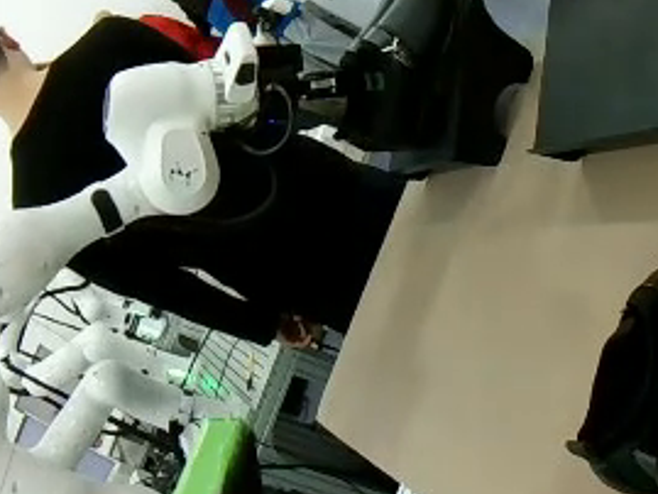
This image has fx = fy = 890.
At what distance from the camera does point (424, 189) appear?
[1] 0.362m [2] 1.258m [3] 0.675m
2
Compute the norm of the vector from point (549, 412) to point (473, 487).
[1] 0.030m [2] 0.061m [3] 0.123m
3
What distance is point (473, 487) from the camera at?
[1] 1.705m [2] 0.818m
2
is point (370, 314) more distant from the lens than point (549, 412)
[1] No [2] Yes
2
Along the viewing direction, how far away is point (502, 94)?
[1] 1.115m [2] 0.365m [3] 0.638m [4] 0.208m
1
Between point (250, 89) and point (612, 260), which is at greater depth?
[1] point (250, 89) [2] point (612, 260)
1
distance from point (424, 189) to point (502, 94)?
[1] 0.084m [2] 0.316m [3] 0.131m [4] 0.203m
4
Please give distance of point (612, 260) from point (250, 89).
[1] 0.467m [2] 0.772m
1
